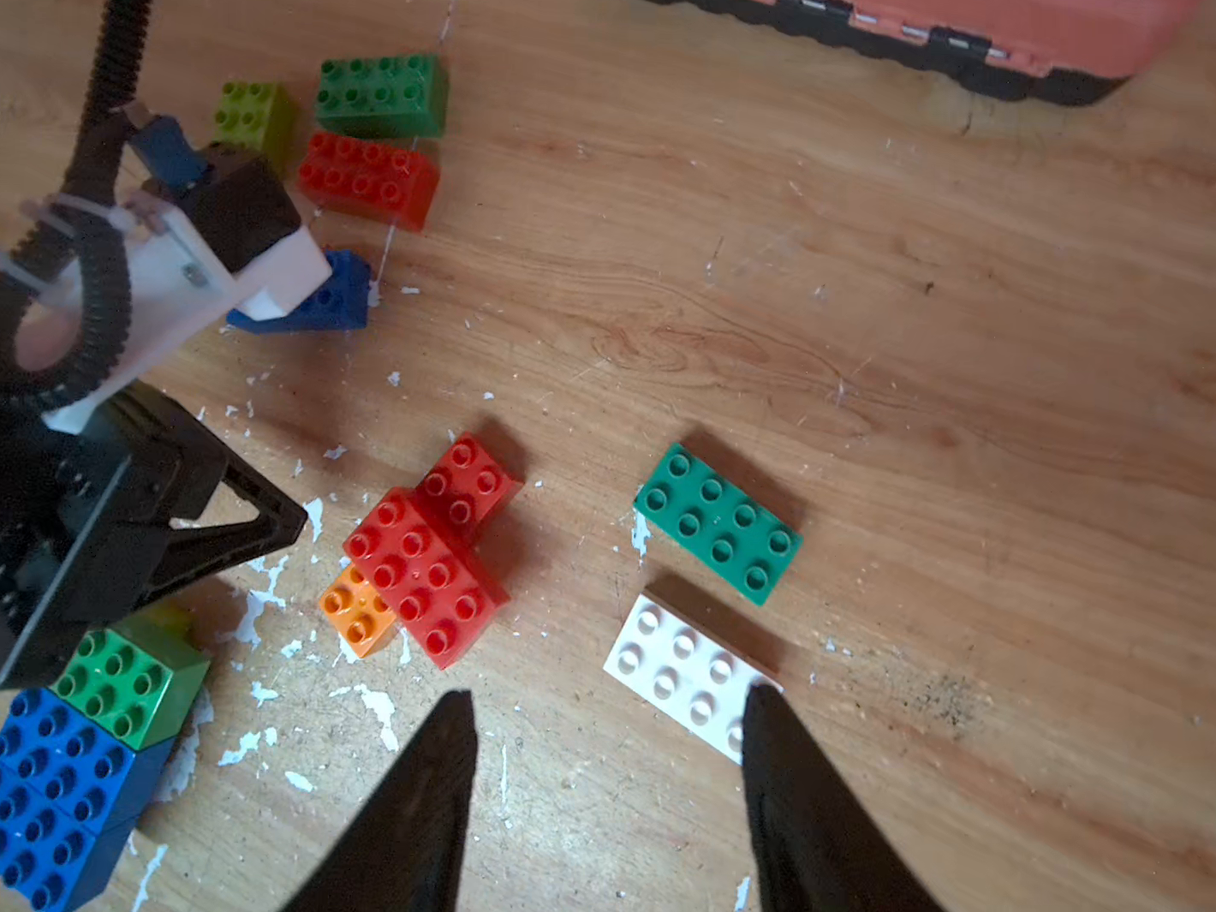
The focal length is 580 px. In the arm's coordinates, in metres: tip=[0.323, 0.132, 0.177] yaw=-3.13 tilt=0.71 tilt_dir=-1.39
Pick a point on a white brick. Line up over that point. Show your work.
White brick: pixel (682, 672)
Spot straight below the gripper: (666, 614)
Gap right in the picture: about 0.006 m
Gap up in the picture: about -0.020 m
Picture right, in the arm's axes = (cos(yaw), sin(yaw)) = (cos(-3.13), sin(-3.13)) = (-1.000, -0.012)
Picture up, in the arm's axes = (-sin(yaw), cos(yaw)) = (0.012, -1.000)
Move = gap right * picture right + gap up * picture up = 0.006 * (-1.000, -0.012) + (-0.020) * (0.012, -1.000) = (-0.006, 0.020) m
Goal = tip + move = (0.323, 0.132) + (-0.006, 0.020) = (0.317, 0.152) m
Distance to move = sqrt((-0.006)^2 + 0.020^2) = 0.021 m
Lined up to begin with (within 0.02 m)? 0.021 >= 0.02, so no
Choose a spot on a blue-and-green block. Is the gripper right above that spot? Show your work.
Blue-and-green block: pixel (66, 770)
Spot straight below the gripper: (666, 614)
Gap right in the picture: about -0.247 m
Gap up in the picture: about -0.060 m
Picture right, in the arm's axes = (cos(yaw), sin(yaw)) = (cos(-3.13), sin(-3.13)) = (-1.000, -0.012)
Picture up, in the arm's axes = (-sin(yaw), cos(yaw)) = (0.012, -1.000)
Move = gap right * picture right + gap up * picture up = -0.247 * (-1.000, -0.012) + (-0.060) * (0.012, -1.000) = (0.246, 0.063) m
Goal = tip + move = (0.323, 0.132) + (0.246, 0.063) = (0.569, 0.195) m
Distance to move = sqrt(0.246^2 + 0.063^2) = 0.254 m
Lined up (within 0.02 m)? 0.254 >= 0.02, so no
